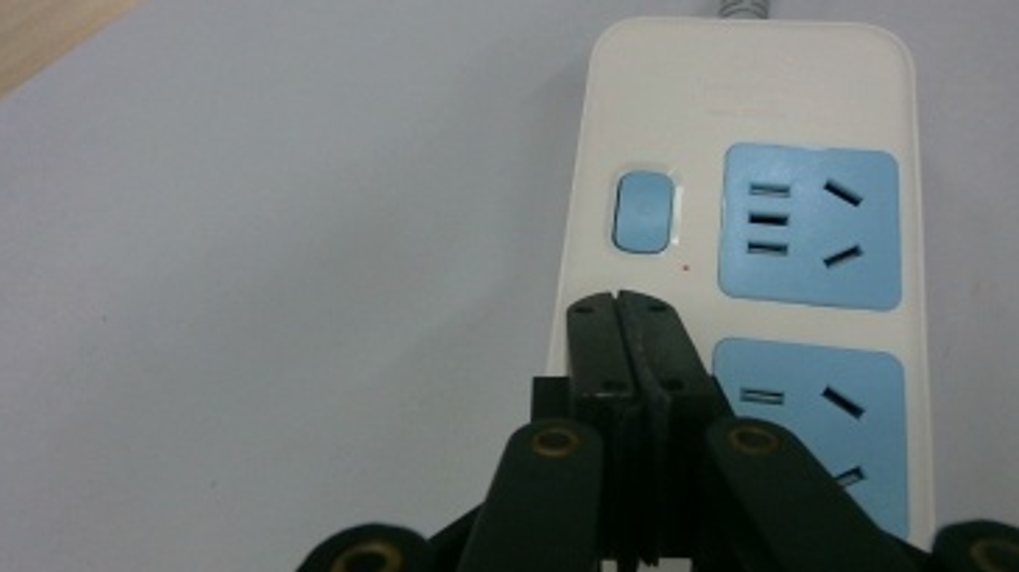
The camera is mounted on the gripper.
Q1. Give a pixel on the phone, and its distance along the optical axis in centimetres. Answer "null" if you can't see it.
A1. null

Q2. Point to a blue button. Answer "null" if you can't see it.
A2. (640, 216)

